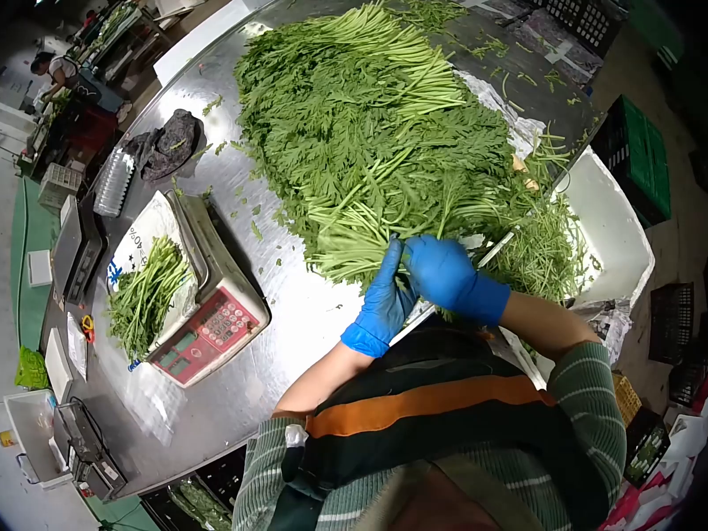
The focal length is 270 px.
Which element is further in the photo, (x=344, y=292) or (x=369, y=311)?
(x=344, y=292)

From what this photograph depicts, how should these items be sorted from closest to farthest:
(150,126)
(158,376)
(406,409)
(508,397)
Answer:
(508,397)
(406,409)
(158,376)
(150,126)

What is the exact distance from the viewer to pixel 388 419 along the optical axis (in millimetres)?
212

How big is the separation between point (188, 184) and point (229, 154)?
5.45 inches

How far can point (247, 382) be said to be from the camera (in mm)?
498

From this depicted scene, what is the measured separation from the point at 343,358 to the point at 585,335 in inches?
12.73

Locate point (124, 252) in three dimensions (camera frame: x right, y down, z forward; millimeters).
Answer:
(-535, -34, 465)

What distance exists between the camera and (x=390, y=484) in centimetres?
15.5

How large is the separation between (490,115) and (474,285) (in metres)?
0.26

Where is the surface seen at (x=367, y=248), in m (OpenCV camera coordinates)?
(0.018, -0.021, 0.353)

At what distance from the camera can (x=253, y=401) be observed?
1.600ft

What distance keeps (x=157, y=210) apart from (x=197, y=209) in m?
0.09

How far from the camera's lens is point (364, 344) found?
33.9cm

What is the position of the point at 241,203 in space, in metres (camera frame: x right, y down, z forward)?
(-0.245, -0.138, 0.549)

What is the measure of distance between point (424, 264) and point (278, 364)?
0.35 meters

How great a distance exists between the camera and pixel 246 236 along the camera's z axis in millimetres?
535

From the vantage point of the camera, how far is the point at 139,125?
2.203 ft

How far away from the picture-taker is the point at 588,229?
0.71 metres

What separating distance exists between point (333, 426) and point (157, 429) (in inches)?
27.83

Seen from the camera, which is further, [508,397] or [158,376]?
[158,376]

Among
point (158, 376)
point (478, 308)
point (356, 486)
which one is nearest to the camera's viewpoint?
point (356, 486)

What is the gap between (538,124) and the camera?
0.44m

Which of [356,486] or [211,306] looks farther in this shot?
[211,306]
